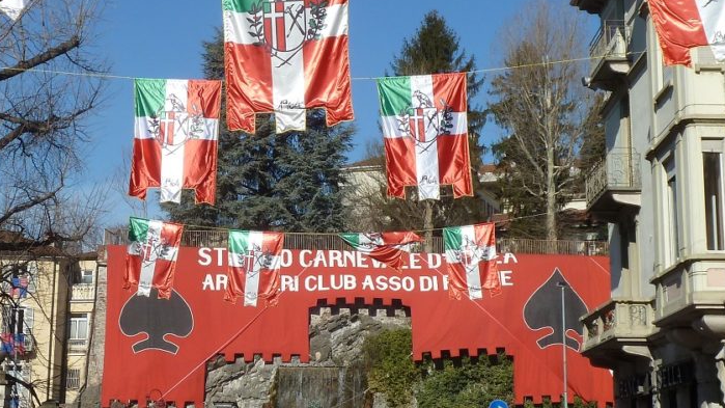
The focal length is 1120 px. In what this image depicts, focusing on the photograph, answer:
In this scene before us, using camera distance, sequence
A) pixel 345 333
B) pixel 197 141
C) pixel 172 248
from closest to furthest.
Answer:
1. pixel 197 141
2. pixel 172 248
3. pixel 345 333

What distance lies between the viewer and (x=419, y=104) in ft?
71.1

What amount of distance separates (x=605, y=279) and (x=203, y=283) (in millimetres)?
15596

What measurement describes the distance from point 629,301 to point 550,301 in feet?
54.2

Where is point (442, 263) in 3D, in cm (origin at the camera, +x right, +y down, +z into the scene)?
(312, 232, 4415)

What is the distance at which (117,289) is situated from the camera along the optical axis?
41.4 metres

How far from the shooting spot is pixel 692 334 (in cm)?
2307

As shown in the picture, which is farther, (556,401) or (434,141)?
(556,401)

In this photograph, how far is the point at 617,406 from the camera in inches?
1206

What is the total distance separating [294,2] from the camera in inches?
685

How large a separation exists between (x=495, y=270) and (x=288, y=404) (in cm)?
2159

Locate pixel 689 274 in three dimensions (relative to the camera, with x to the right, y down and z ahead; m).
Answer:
(6.39, 1.38, 22.30)

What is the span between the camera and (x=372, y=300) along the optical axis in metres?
43.6

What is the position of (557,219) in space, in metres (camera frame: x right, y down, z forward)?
(9.96, 0.80, 57.91)

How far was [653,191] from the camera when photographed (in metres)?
26.0

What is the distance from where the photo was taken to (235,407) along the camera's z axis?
165 feet

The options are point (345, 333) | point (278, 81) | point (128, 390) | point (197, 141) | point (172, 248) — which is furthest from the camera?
point (345, 333)

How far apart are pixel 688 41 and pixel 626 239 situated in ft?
48.1

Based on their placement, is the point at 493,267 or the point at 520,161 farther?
the point at 520,161

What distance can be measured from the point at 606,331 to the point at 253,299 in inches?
410

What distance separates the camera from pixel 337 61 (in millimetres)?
17763

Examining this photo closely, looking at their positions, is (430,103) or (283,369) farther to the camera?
(283,369)

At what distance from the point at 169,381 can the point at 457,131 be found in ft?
74.1
